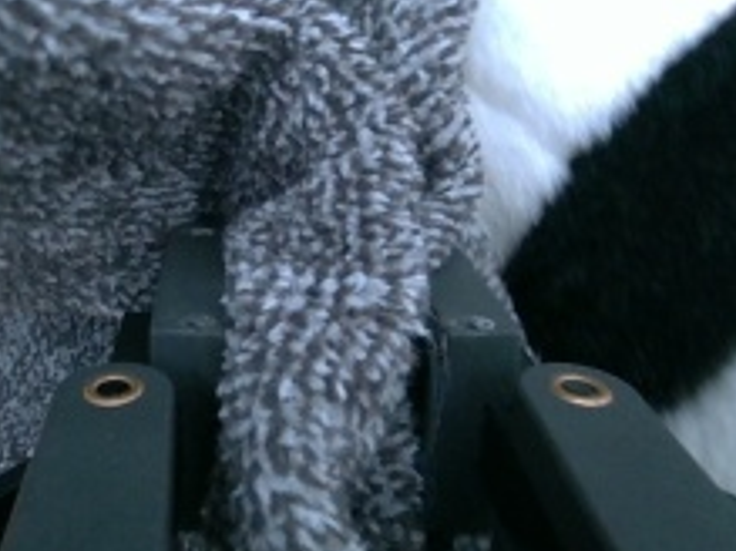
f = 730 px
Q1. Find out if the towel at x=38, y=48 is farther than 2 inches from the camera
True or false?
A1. True

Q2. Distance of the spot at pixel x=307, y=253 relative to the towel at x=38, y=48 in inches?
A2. About 1.5 inches

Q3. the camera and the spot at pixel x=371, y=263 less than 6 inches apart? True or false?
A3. True

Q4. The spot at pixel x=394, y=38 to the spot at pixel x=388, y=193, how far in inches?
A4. About 0.9 inches

